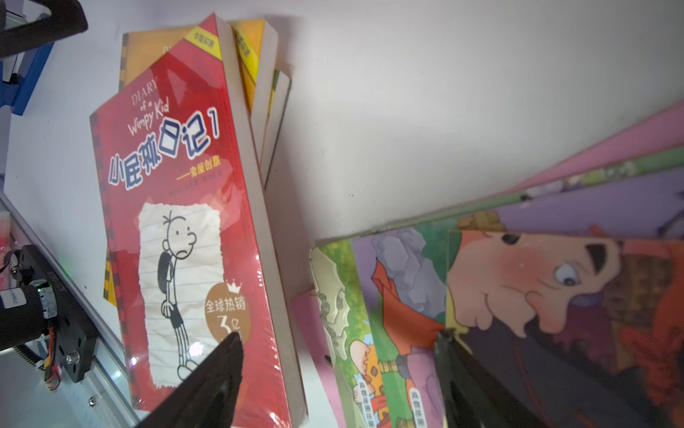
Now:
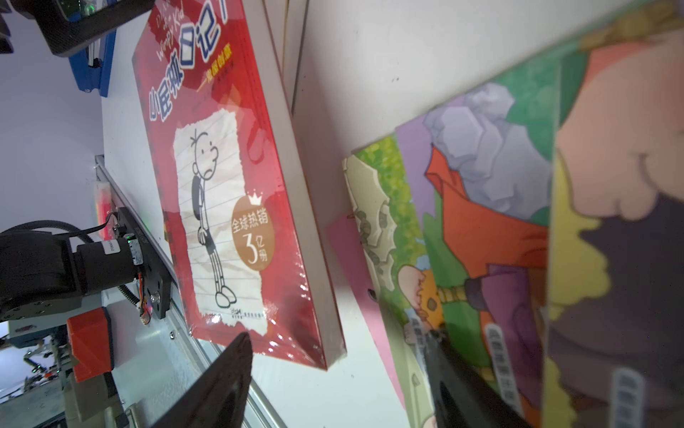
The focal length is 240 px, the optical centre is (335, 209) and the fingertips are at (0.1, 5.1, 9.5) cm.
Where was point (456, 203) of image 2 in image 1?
[391, 301]
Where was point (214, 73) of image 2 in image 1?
[199, 172]
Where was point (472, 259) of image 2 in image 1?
[401, 341]
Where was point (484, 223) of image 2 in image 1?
[408, 317]
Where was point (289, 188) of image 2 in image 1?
[268, 284]
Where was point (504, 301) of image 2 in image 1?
[420, 372]
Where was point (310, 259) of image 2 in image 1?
[284, 342]
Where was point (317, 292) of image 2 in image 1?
[289, 369]
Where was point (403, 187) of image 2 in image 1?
[355, 280]
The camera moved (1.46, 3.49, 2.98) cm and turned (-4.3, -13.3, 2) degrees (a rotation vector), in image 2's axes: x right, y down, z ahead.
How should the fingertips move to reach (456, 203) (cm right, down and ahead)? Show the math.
In image 1: (391, 301)
Lens distortion: small, but non-square pixels can throw off triangulation
Depth ≈ 8.5 cm
Right of the camera = (x - centre x) × depth / focal length = (456 - 335) × 8.5 / 240 = 4.3 cm
Down from the camera = (y - centre y) × depth / focal length = (203 - 209) × 8.5 / 240 = -0.2 cm
From the fingertips = (right, down, depth) - fingertips = (4.3, -0.2, 8.5) - (0.1, 5.1, 9.5) = (4.2, -5.3, -1.0) cm
Is that point where the fingertips would close? no
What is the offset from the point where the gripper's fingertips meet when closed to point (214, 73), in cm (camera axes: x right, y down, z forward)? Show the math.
In image 1: (199, 172)
Lens distortion: small
Without the rotation = (199, 172) rotated by (4.3, 13.3, -2) degrees = (263, 161)
Parallax in y = 161 - 73 = 88 px
Pixels from centre = 161 - 209 = -48 px
Depth = (focal length × move down - pixels from centre × move ahead) / parallax = (240 × 3.49 - (-48) × 2.98) / 88 = (837.6 - (-143.04)) / 88 = 980.64 / 88 = 11.1 cm
Right of the camera ≈ -5.6 cm
Down from the camera ≈ -5.9 cm
From the fingertips = (right, down, depth) - fingertips = (-5.6, -5.9, 11.1) - (0.1, 5.1, 9.5) = (-5.7, -11.0, 1.6) cm
Is that point where the fingertips would close? no
